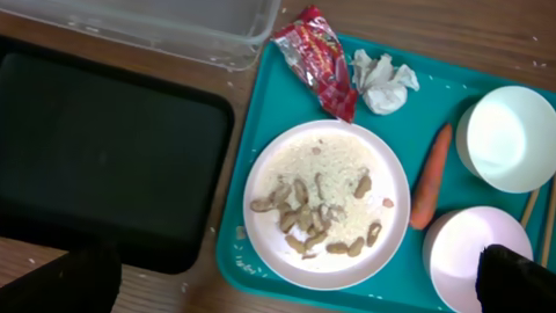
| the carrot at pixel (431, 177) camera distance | 16.9 in. |
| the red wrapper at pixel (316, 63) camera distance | 16.5 in. |
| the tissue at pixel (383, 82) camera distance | 16.6 in. |
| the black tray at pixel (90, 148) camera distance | 16.0 in. |
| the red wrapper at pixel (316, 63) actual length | 4.6 in. |
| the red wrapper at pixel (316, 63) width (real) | 2.2 in. |
